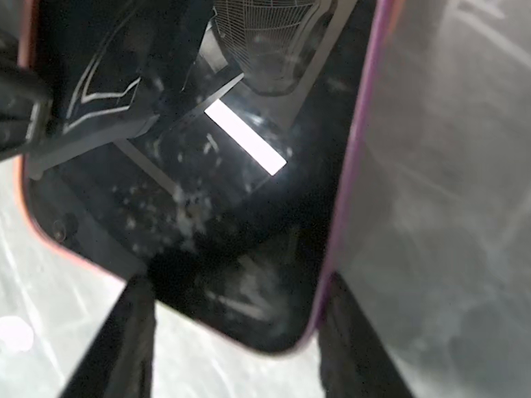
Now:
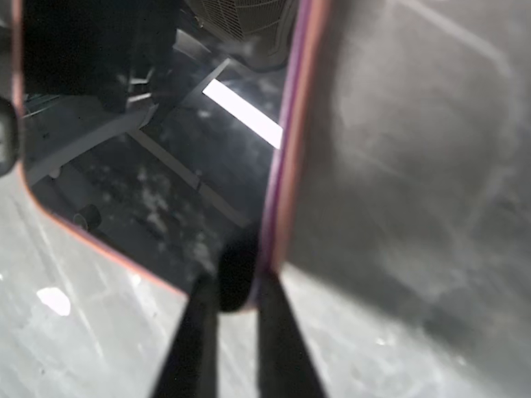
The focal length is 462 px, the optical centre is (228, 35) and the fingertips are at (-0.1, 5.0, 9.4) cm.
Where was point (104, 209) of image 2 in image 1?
[82, 220]
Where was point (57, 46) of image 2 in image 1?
[66, 38]
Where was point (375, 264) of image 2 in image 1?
[404, 279]
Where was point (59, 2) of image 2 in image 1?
out of view
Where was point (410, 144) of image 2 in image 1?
[453, 157]
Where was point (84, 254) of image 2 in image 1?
[60, 277]
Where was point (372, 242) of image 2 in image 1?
[403, 256]
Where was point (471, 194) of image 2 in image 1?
[510, 209]
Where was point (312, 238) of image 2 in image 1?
[345, 250]
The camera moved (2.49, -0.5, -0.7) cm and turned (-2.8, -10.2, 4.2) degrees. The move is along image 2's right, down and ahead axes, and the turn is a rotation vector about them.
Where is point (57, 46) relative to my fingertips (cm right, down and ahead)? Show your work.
Same point in image 1: (66, 38)
Lens distortion: small
Without the rotation = (66, 38) rotated by (2.8, 10.2, -4.2) degrees = (154, 24)
Disparity in x = 154 − 57 = 97 px
Pixels from centre = 154 − 228 = -74 px
Depth = (focal length × move right − pixels from centre × move ahead) / disparity = (462 × 2.49 − (-74) × (-0.7)) / 97 = (1150.38 − 51.8) / 97 = 1098.58 / 97 = 11.3 cm
Right of the camera = (x − centre x) × depth / focal length = (57 − 228) × 11.3 / 462 = -4.2 cm
Down from the camera = (y − centre y) × depth / focal length = (46 − 35) × 11.3 / 462 = 0.3 cm
Offset = (right, down, depth) − fingertips = (-4.2, 0.3, 11.3) − (-0.1, 5.0, 9.4) = (-4.1, -4.7, 1.9) cm
Between the fingers? no
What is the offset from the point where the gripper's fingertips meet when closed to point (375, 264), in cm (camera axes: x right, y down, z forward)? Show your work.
Same point in image 1: (404, 279)
Lens distortion: small
Without the rotation = (404, 279) rotated by (2.8, 10.2, -4.2) degrees = (519, 254)
Disparity in x = 519 − 375 = 144 px
Pixels from centre = 519 − 228 = 291 px
Depth = (focal length × move right − pixels from centre × move ahead) / disparity = (462 × 2.49 − 291 × (-0.7)) / 144 = (1150.38 − (-203.7)) / 144 = 1354.08 / 144 = 9.4 cm
Right of the camera ≈ 3.0 cm
Down from the camera ≈ 4.4 cm
Offset = (right, down, depth) − fingertips = (3.0, 4.4, 9.4) − (-0.1, 5.0, 9.4) = (3.1, -0.6, 0.0) cm
Between the fingers? maybe
